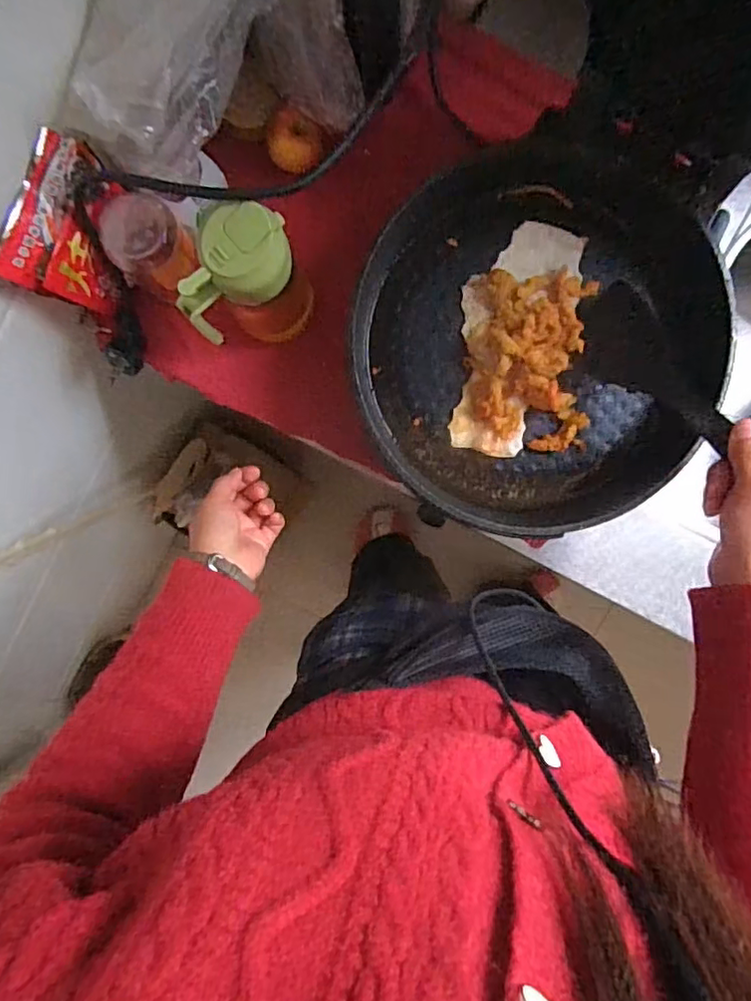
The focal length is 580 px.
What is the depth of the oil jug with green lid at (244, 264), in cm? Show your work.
Endpoints: (220, 203), (219, 345)
Real size ≈ 11.4 cm
Apparent size = √((220 - 219)² + (345 - 203)²) = 142 px
Depth = focal length × real size / apparent size = 580 × 11.4 / 142 = 46.6 cm
